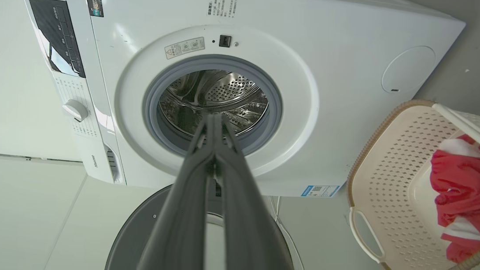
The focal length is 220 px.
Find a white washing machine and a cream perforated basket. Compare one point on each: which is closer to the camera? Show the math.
White washing machine: at (182, 38), depth ≈ 41.7 cm
Cream perforated basket: at (392, 194), depth ≈ 50.0 cm
Compare the depths: 41.7 < 50.0
Closer to the camera: white washing machine
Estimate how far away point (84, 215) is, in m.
1.385
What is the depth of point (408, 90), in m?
0.474
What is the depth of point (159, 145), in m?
0.612
